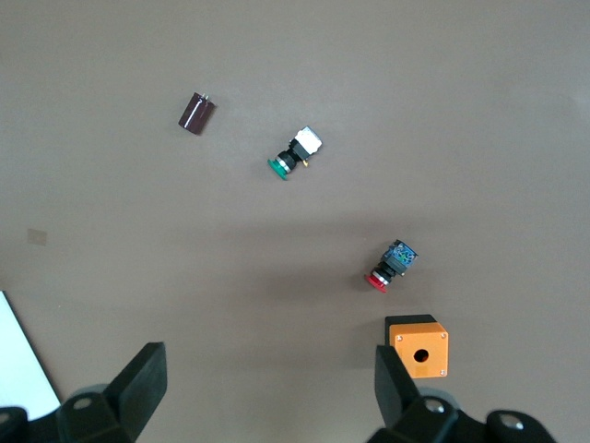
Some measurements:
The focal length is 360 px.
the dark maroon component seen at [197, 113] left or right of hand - Left
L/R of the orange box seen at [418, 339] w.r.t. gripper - Right
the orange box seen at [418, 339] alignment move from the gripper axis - 19 centimetres right, 15 centimetres down
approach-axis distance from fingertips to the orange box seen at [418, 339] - 33 centimetres
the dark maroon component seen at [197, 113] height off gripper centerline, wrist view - 17 centimetres up
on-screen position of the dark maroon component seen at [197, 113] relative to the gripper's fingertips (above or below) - Above
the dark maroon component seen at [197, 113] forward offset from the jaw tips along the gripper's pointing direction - 36 centimetres
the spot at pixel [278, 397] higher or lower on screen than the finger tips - Lower
